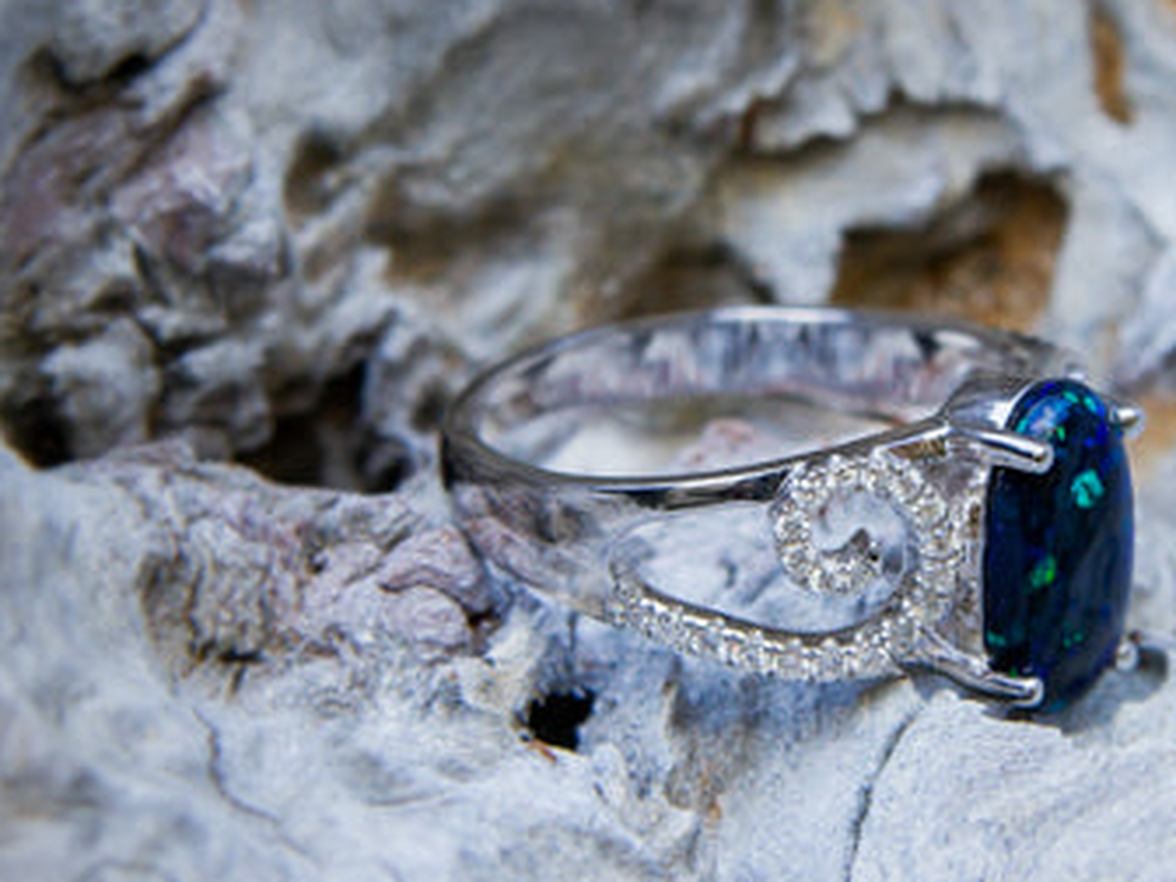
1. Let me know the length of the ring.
Around 2.1 centimetres long.
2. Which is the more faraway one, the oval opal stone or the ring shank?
The ring shank lies farther out.
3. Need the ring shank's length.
Somewhere around 2.4 centimetres.
